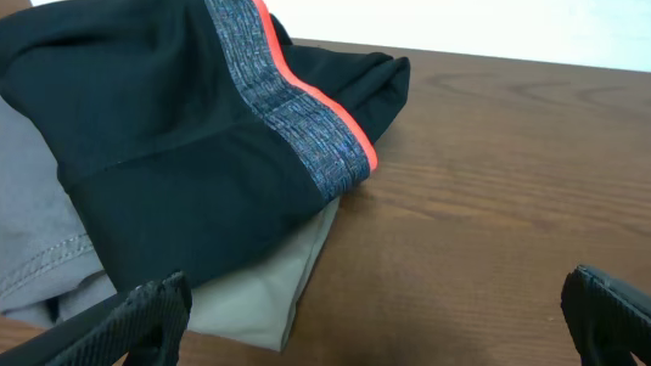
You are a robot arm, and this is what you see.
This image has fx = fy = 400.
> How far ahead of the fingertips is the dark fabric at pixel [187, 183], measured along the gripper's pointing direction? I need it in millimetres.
Along the tool axis, the dark fabric at pixel [187, 183] sits beyond the tool tip by 94 millimetres.
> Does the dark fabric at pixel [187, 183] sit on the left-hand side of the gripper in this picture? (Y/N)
Y
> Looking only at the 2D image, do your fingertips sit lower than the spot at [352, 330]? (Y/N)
N.
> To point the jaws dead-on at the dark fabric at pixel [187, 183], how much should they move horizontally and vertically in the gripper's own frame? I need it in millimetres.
Aligning the claw with the dark fabric at pixel [187, 183] in gripper coordinates takes 93 millimetres left and 28 millimetres down.
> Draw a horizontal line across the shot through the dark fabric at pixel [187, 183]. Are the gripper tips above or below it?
In the shot, the gripper tips are below the dark fabric at pixel [187, 183].
